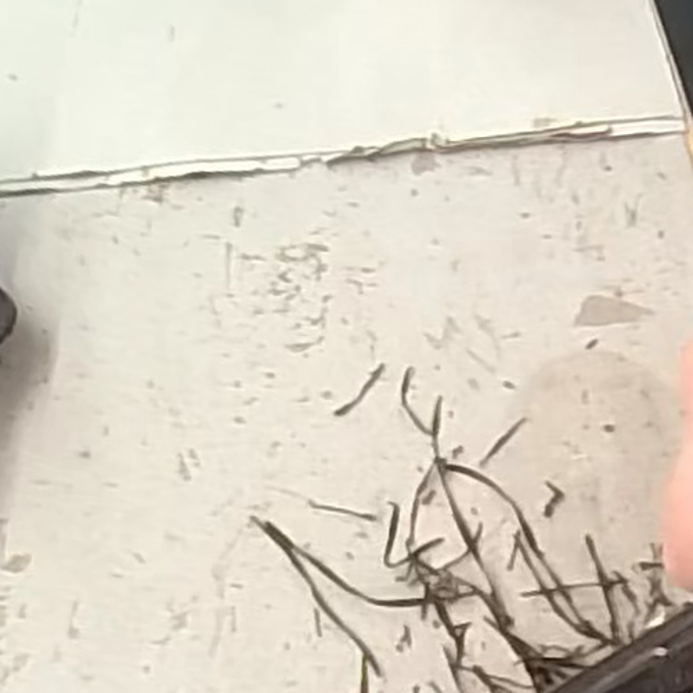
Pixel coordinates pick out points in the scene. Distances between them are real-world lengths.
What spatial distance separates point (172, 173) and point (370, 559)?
184mm

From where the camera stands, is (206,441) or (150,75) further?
(150,75)

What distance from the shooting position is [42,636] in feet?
1.039

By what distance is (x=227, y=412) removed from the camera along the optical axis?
354 millimetres

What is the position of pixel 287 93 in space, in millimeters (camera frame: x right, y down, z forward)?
(-25, -107, 433)

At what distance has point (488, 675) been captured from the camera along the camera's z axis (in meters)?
0.295

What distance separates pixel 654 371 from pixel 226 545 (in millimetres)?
151

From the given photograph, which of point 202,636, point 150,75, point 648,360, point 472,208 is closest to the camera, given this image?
point 202,636

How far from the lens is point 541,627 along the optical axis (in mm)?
300

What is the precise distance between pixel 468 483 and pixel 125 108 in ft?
0.738

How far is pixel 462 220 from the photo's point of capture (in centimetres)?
38.9

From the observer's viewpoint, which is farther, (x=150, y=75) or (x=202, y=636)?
(x=150, y=75)

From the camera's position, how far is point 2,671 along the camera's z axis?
312 millimetres

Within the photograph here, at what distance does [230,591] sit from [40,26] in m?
0.294

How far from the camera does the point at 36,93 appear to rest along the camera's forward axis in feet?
1.475

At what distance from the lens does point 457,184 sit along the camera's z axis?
40.0 cm

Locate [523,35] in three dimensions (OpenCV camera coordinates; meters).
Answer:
(0.078, -0.136, 0.441)

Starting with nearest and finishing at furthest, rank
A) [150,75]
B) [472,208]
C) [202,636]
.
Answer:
[202,636]
[472,208]
[150,75]

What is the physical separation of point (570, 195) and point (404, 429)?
120 millimetres

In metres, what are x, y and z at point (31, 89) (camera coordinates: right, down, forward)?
(-0.137, -0.113, 0.452)

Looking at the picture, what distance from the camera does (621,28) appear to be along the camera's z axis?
0.428m

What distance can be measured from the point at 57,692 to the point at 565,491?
0.530 ft
